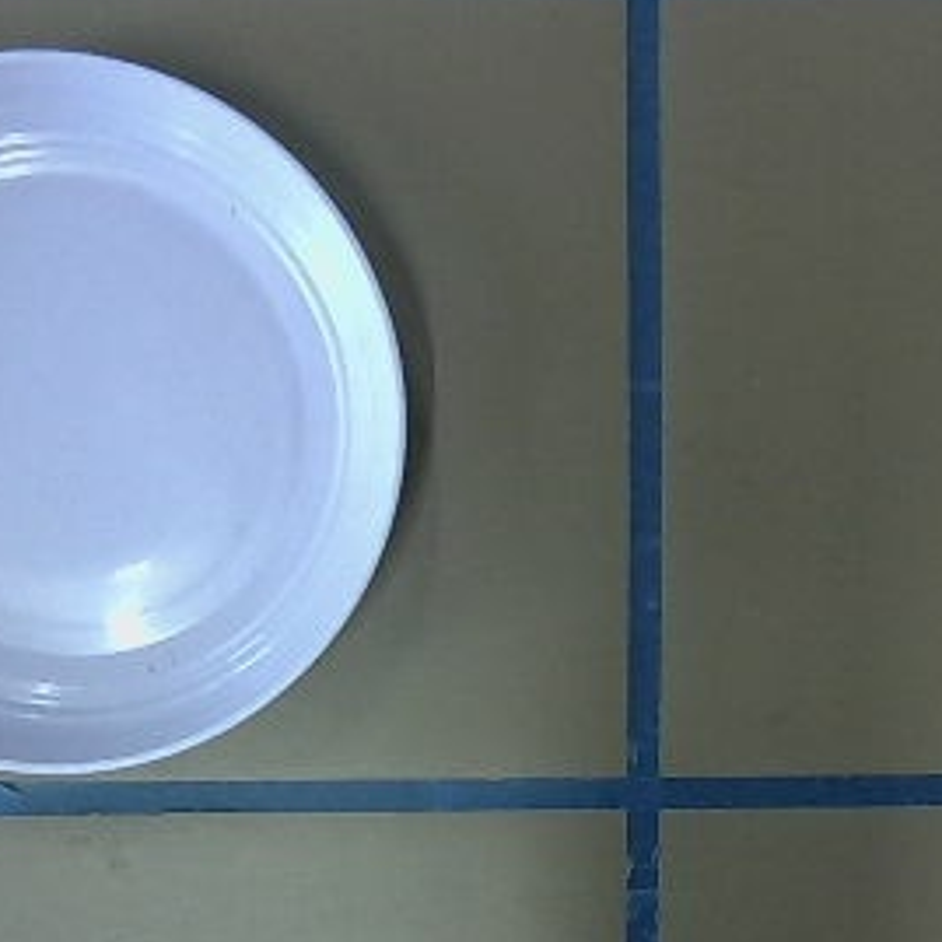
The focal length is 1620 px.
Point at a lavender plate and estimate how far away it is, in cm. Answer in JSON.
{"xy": [47, 397], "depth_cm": 47.1}
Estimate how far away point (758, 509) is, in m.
0.483
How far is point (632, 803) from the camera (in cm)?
49.0
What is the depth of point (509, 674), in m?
0.485
